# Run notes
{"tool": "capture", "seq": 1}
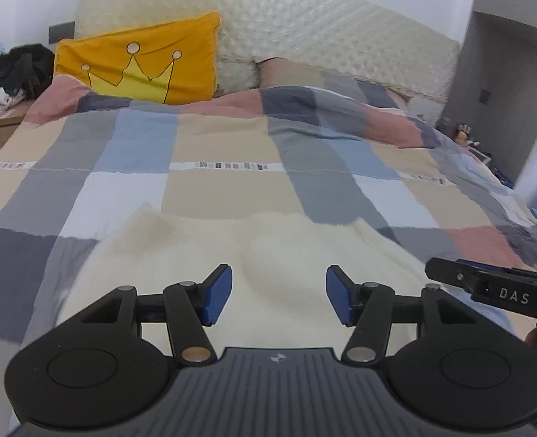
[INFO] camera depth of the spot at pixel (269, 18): 88 centimeters
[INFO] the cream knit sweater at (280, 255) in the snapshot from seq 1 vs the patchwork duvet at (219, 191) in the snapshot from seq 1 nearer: the cream knit sweater
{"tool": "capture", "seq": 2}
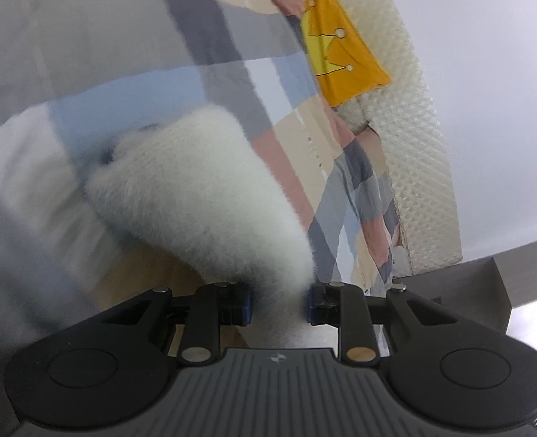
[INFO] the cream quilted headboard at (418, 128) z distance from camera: 123 centimeters
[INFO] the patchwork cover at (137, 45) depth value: 30 centimeters
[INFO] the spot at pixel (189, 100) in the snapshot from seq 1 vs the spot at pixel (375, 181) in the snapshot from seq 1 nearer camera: the spot at pixel (375, 181) in the snapshot from seq 1
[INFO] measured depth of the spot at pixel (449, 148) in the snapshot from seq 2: 130 centimeters
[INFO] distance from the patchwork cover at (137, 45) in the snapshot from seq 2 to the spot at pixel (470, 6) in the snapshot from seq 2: 162 centimeters
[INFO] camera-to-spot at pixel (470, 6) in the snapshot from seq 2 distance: 87 centimeters
